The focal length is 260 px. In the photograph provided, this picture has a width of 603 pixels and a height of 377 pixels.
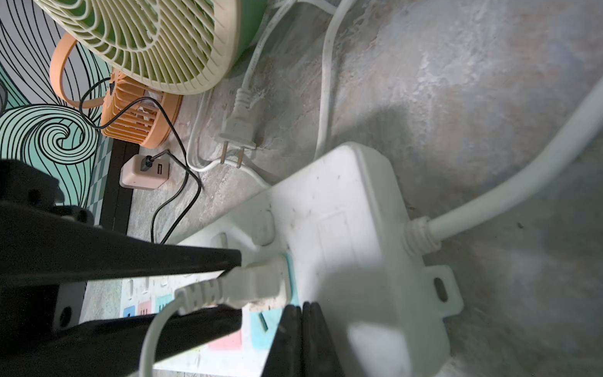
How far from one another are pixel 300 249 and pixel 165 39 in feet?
0.550

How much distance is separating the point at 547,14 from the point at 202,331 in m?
0.174

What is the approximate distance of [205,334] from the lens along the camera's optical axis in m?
0.114

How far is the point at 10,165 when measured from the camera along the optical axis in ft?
0.341

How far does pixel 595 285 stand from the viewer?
0.261 ft

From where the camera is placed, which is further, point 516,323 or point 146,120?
point 146,120

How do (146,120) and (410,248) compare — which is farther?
(146,120)

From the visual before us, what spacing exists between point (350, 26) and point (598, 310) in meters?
0.156

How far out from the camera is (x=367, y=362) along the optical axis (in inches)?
3.58

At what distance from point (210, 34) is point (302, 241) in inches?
5.64

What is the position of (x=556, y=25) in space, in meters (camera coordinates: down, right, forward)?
(-0.054, 0.090, 0.089)

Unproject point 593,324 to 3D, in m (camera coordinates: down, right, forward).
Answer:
(0.036, 0.085, 0.079)

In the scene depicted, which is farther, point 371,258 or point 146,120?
point 146,120

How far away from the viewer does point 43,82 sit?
0.522m

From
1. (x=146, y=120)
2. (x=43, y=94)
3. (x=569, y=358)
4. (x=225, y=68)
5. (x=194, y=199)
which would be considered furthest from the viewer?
(x=43, y=94)

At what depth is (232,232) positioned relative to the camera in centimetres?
15.5

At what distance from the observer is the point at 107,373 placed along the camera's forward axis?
3.83 inches

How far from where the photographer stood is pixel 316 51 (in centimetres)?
16.9

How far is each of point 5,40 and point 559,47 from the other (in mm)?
804

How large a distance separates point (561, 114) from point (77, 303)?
0.219 meters

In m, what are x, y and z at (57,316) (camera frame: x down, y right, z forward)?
(0.053, -0.110, 0.118)

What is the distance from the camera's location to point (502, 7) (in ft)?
0.329

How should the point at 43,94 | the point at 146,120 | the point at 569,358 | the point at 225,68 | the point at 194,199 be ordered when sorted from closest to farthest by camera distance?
the point at 569,358, the point at 225,68, the point at 194,199, the point at 146,120, the point at 43,94
